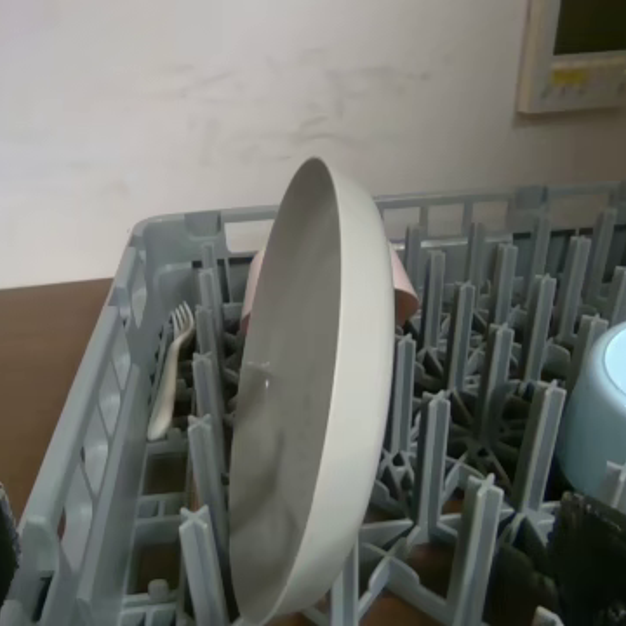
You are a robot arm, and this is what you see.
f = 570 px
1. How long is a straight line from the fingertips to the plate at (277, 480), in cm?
I estimate 20.2 cm.
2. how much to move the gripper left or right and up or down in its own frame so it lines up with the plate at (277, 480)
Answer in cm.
Move 0.3 cm to the left and 12.8 cm down.
